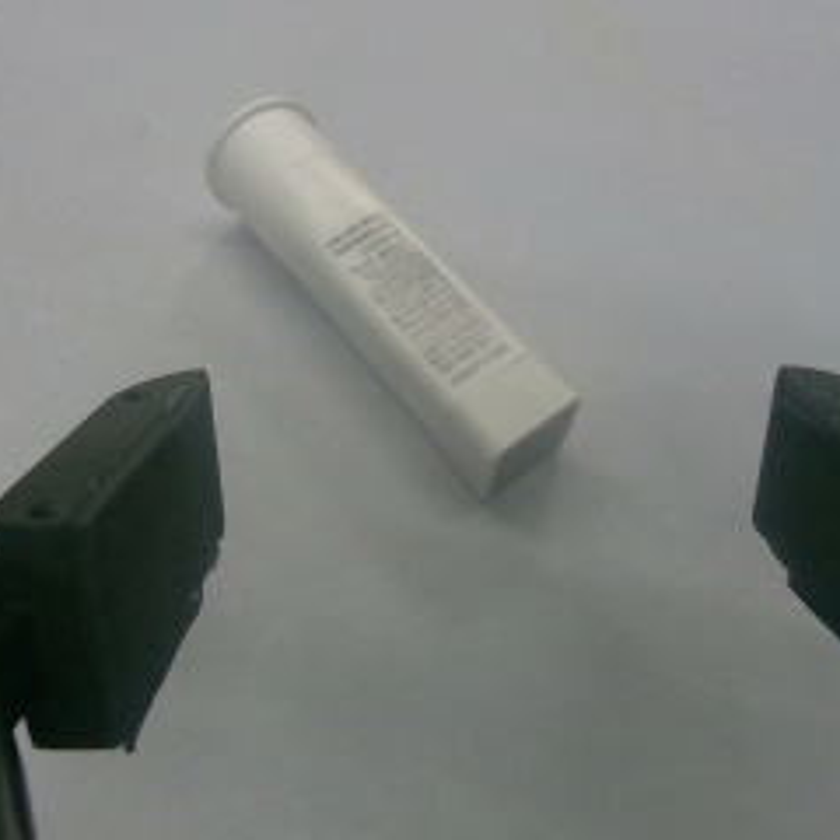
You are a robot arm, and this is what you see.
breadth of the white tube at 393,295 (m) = 0.02
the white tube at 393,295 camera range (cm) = 13
